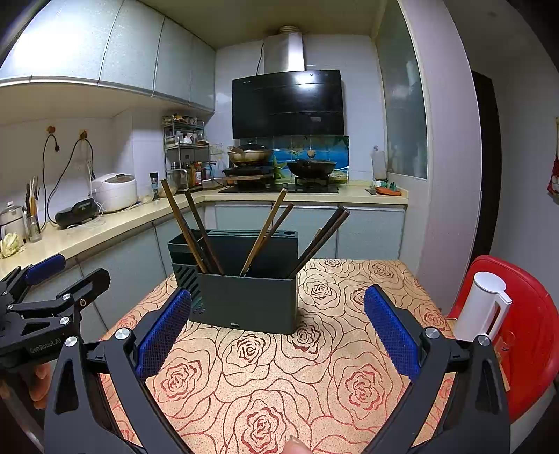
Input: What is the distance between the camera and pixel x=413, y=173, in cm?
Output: 92.3 centimeters.
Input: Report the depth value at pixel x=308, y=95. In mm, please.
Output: 1330 millimeters.
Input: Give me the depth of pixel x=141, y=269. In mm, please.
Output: 794 millimeters.
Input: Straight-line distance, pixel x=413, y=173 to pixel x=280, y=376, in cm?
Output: 108.7 centimeters.
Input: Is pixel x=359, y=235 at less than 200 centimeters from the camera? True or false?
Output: True.
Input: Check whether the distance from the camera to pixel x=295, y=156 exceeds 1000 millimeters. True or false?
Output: True.
